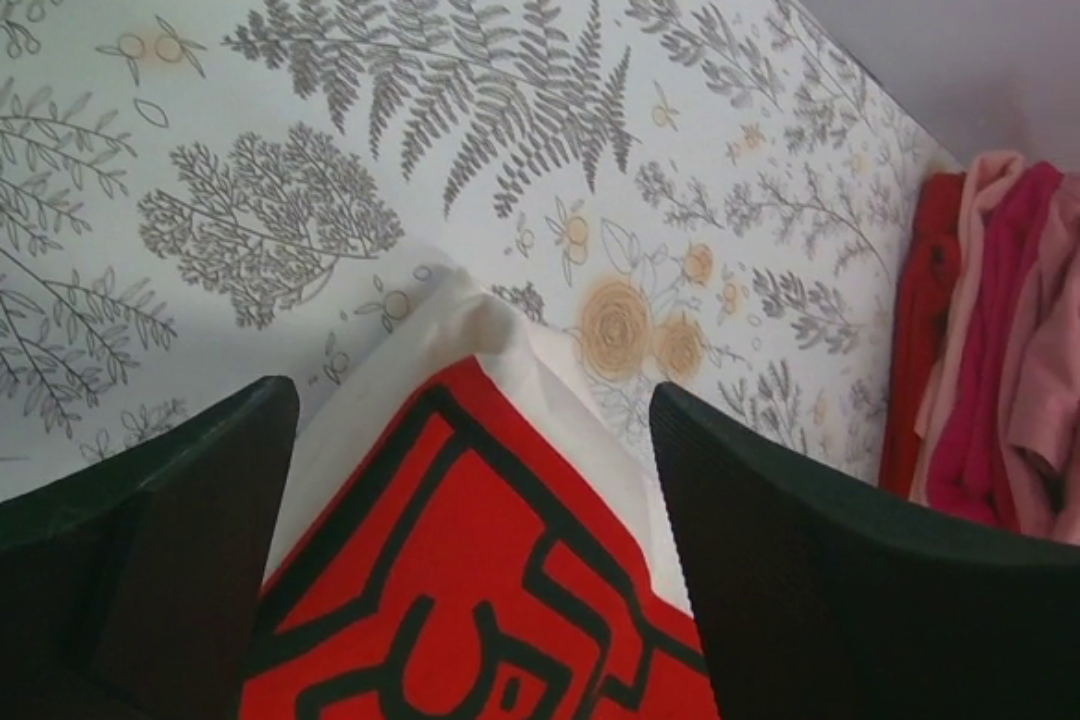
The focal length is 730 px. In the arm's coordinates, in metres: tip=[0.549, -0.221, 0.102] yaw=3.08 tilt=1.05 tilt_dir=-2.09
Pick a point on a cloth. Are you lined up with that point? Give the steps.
Cloth: pixel (934, 256)
Where the gripper would land if lowered straight down: (306, 372)
Offset right in the picture ≈ 0.364 m
Offset up in the picture ≈ 0.051 m
Picture right, in the arm's axes = (cos(yaw), sin(yaw)) = (cos(3.08), sin(3.08)) = (-0.998, 0.062)
Picture up, in the arm's axes = (-sin(yaw), cos(yaw)) = (-0.062, -0.998)
Move = offset right * picture right + offset up * picture up = 0.364 * (-0.998, 0.062) + 0.051 * (-0.062, -0.998) = (-0.366, -0.028) m
Goal = tip + move = (0.549, -0.221) + (-0.366, -0.028) = (0.183, -0.249) m
Distance to move = sqrt((-0.366)^2 + (-0.028)^2) = 0.367 m
Lined up (within 0.02 m)? 0.367 >= 0.02, so no
